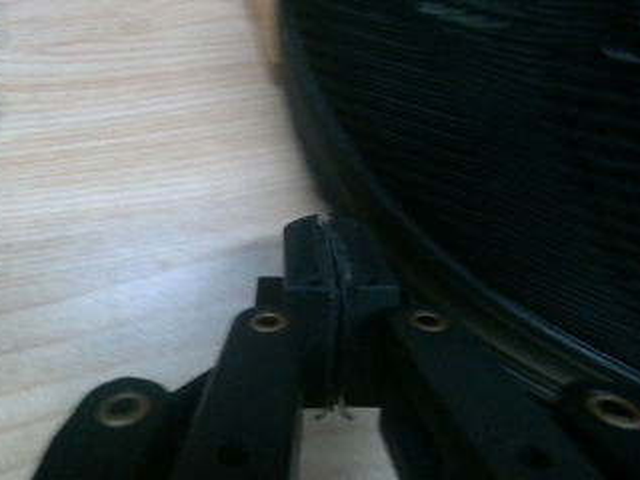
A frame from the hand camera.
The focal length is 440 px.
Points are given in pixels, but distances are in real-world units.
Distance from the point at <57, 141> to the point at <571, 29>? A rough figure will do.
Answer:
Approx. 19 cm
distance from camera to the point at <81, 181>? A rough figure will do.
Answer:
Approx. 13 cm
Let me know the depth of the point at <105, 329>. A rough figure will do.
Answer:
Approx. 11 cm
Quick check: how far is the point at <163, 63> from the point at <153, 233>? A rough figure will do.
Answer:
Approx. 7 cm
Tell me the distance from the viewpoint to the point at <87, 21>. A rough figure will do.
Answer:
Approx. 16 cm
